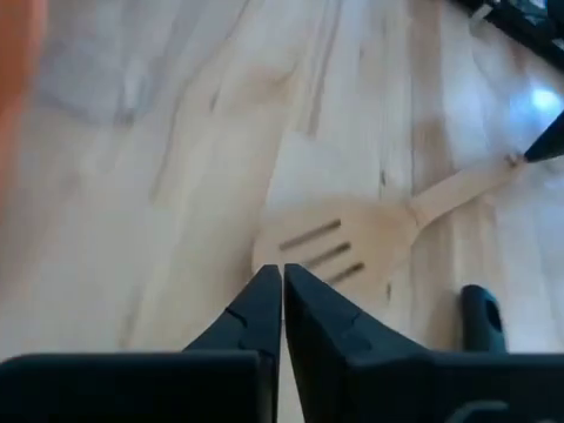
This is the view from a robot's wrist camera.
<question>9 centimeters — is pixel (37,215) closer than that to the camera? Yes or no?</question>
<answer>No</answer>
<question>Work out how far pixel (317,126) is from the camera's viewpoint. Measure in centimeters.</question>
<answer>Approx. 24.2 centimeters</answer>
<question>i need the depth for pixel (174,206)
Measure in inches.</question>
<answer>Approx. 6.7 inches</answer>
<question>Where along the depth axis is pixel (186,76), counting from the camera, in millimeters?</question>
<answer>Approx. 209 millimeters</answer>
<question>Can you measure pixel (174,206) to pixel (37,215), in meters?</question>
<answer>Approx. 0.056 meters</answer>
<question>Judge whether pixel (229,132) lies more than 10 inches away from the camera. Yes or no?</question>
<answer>No</answer>
